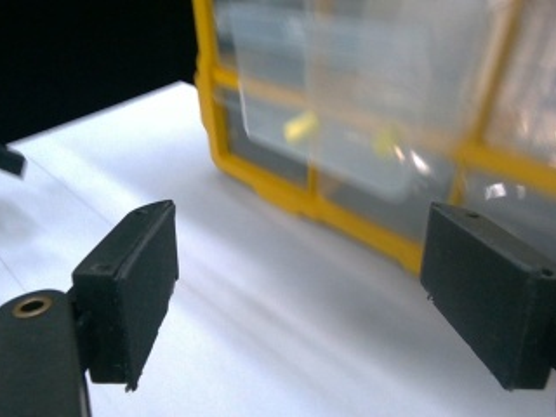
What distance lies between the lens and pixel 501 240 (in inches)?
3.25

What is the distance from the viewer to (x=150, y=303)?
8.1cm

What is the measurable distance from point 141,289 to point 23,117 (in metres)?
0.884

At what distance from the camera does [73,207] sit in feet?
1.280

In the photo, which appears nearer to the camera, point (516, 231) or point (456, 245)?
point (456, 245)

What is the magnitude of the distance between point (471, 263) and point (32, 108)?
3.021ft

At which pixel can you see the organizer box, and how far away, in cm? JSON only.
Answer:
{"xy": [454, 164], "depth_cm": 25.4}

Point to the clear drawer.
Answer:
(315, 96)

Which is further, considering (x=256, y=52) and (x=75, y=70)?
(x=75, y=70)

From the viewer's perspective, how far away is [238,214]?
37.6 centimetres

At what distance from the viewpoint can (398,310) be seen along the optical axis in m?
0.283

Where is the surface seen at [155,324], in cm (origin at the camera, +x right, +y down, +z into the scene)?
(-2.8, 2.6, 8.4)

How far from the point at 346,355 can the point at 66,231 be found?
0.283 metres

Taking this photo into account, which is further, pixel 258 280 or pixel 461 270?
pixel 258 280

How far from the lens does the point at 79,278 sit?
67 millimetres

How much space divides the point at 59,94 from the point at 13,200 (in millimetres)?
511

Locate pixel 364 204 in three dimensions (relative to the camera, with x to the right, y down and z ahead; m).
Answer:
(0.073, -0.004, 0.323)

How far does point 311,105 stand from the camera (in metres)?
0.211

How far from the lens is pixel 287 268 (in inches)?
12.48
